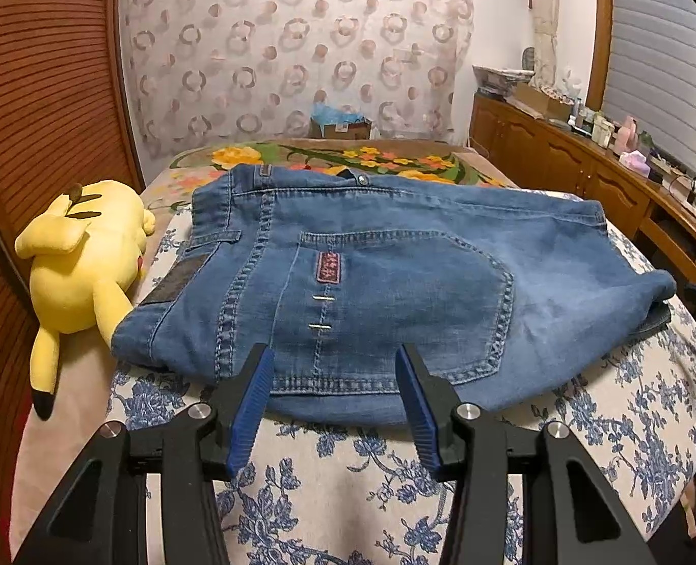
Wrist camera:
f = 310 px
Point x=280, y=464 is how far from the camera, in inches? 5.8
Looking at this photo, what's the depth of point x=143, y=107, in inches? 56.5
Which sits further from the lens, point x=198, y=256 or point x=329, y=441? point x=198, y=256
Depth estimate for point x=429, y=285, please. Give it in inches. 8.1
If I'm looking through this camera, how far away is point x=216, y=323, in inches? 6.9
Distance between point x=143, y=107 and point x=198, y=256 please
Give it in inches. 77.7
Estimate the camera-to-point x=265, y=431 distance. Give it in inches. 6.4
